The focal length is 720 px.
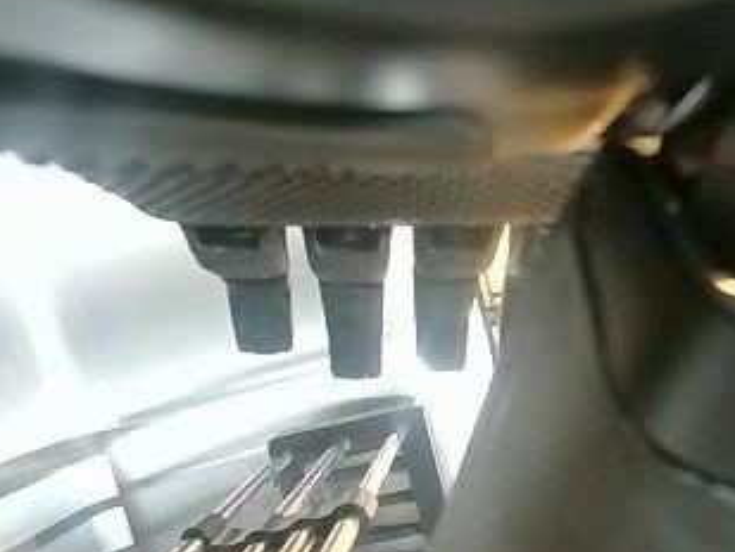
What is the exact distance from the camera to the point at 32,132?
7.0 cm

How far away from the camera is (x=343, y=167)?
71mm

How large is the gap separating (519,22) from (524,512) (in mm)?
34

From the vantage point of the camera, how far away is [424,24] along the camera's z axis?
0.05 meters

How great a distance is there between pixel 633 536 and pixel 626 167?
0.03 metres

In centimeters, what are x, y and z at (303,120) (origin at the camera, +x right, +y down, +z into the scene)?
(-0.5, -1.2, 6.4)

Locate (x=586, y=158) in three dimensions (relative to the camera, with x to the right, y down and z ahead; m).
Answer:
(0.020, -0.011, 0.068)

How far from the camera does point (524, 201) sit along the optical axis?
86 mm

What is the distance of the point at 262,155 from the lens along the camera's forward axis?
2.75 inches

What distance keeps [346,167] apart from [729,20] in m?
0.03

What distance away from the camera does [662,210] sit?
0.05 m

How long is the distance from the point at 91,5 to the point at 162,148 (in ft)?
0.04

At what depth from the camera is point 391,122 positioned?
0.203 feet

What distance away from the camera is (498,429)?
0.05 m

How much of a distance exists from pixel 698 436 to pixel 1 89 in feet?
0.19

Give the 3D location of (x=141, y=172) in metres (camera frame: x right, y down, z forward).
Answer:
(-0.021, -0.009, 0.075)

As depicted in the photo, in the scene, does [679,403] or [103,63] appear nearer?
[679,403]

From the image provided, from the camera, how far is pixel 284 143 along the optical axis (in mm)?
67
